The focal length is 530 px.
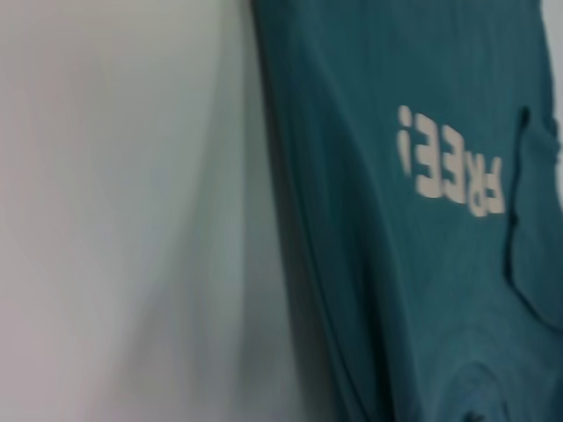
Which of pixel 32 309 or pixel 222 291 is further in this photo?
pixel 222 291

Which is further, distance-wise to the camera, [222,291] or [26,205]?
[222,291]

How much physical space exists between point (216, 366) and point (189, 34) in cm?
12.3

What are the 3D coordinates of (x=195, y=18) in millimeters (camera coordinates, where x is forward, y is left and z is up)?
(206, 30, 75)

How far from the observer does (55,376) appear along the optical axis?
147mm

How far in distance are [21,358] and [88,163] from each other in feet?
0.190

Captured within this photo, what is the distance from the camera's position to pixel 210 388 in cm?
18.7

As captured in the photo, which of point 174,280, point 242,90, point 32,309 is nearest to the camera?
point 32,309

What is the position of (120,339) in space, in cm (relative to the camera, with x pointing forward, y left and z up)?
(16.3, 4.7, -3.8)

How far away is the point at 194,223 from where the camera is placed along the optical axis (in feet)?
0.628

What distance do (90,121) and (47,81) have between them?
1.6 cm

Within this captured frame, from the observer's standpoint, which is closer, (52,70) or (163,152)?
(52,70)

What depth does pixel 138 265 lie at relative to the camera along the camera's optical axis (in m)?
0.172

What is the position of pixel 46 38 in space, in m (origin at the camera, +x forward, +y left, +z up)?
(0.159, 0.067, 0.052)

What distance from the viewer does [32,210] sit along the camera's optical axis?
14.9 cm

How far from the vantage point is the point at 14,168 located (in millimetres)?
146

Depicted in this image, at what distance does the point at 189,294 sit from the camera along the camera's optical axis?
0.185 m

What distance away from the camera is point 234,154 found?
0.694 feet

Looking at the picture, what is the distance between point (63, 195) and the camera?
0.512 ft

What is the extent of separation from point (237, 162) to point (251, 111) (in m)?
0.025

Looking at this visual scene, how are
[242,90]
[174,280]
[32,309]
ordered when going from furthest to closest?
[242,90] > [174,280] > [32,309]

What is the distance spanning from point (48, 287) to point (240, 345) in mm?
77

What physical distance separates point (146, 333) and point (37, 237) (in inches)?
1.79
